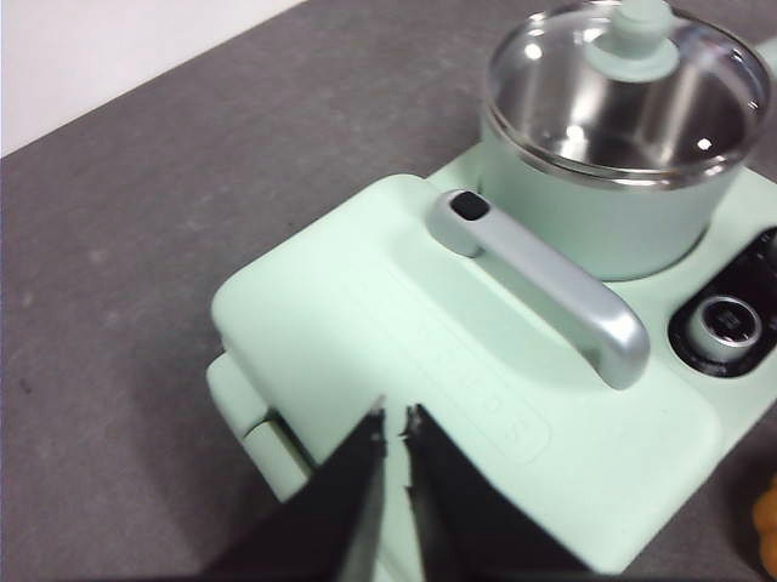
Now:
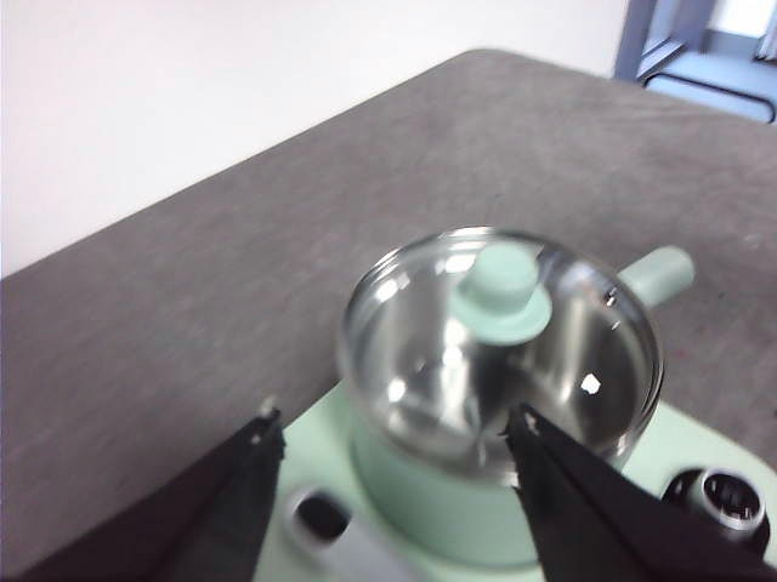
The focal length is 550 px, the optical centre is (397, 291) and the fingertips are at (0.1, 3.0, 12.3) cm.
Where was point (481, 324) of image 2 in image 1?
[614, 67]
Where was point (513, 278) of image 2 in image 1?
[650, 19]
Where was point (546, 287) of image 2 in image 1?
[673, 43]
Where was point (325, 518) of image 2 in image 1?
[471, 207]
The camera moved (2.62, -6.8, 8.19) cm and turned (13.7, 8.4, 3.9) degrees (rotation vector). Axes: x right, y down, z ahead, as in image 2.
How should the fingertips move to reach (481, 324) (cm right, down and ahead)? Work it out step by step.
In image 1: (614, 67)
Lens distortion: small
Corrected for the turn = (614, 67) rotated by (-13.7, -8.4, -3.9) degrees = (505, 205)
Parallax in y = 205 − 324 = -119 px
Pixels from centre = 205 − 291 = -86 px
Depth = (focal length × move down − pixels from centre × move ahead) ÷ parallax = (550 × (-6.8) − (-86) × 8.19) ÷ (-119) = (-3740 − (-704.34)) ÷ (-119) = -3035.66 ÷ (-119) = 25.5 cm
Right of the camera = (x − centre x) × depth ÷ focal length = (481 − 397) × 25.5 ÷ 550 = 3.9 cm
Down from the camera = (y − centre y) × depth ÷ focal length = (324 − 291) × 25.5 ÷ 550 = 1.5 cm
From the fingertips = (right, down, depth) − fingertips = (3.9, 1.5, 25.5) − (0.1, 3.0, 12.3) = (3.8, -1.5, 13.2) cm
Between the fingers? no
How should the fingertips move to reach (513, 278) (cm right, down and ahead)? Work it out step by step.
In image 1: (650, 19)
Lens distortion: small
Corrected for the turn = (650, 19) rotated by (-13.7, -8.4, -3.9) degrees = (529, 165)
Parallax in y = 165 − 278 = -113 px
Pixels from centre = 165 − 291 = -126 px
Depth = (focal length × move down − pixels from centre × move ahead) ÷ parallax = (550 × (-6.8) − (-126) × 8.19) ÷ (-113) = (-3740 − (-1031.94)) ÷ (-113) = -2708.06 ÷ (-113) = 24.0 cm
Right of the camera = (x − centre x) × depth ÷ focal length = (513 − 397) × 24.0 ÷ 550 = 5.1 cm
Down from the camera = (y − centre y) × depth ÷ focal length = (278 − 291) × 24.0 ÷ 550 = -0.6 cm
From the fingertips = (right, down, depth) − fingertips = (5.1, -0.6, 24.0) − (0.1, 3.0, 12.3) = (5.0, -3.6, 11.7) cm
Between the fingers? no
